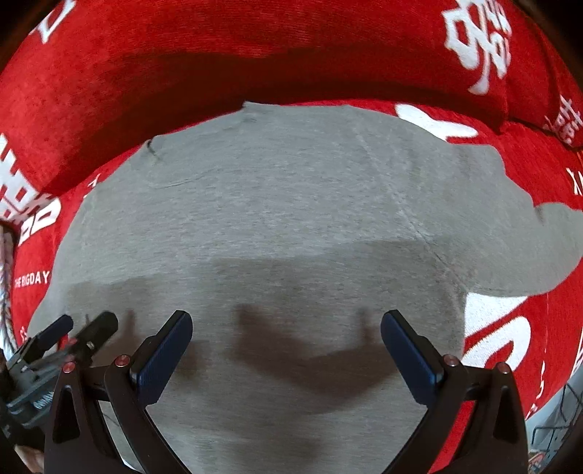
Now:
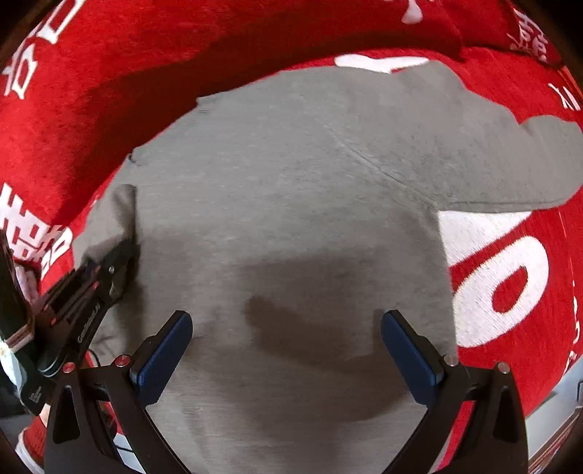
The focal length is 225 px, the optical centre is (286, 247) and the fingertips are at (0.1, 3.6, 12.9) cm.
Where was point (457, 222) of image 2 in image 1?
[475, 304]
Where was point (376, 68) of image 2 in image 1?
[434, 131]
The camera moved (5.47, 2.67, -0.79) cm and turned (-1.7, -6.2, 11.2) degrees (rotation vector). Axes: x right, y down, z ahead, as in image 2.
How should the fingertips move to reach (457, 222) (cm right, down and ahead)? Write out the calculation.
In image 1: (475, 304)
Lens distortion: too large to triangulate
Depth ≈ 12.2 cm
Right of the camera ≈ 11.8 cm
Down from the camera ≈ -1.7 cm
From the fingertips = (right, down, depth) - fingertips = (11.8, -1.7, 12.2) - (0.1, 3.6, 12.9) = (11.7, -5.3, -0.7) cm
Between the fingers? no
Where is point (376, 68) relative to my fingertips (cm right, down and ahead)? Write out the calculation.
In image 1: (434, 131)
Lens distortion: too large to triangulate
Depth ≈ 17.2 cm
Right of the camera ≈ 9.9 cm
Down from the camera ≈ -19.6 cm
From the fingertips = (right, down, depth) - fingertips = (9.9, -19.6, 17.2) - (0.1, 3.6, 12.9) = (9.8, -23.2, 4.3) cm
Between the fingers? no
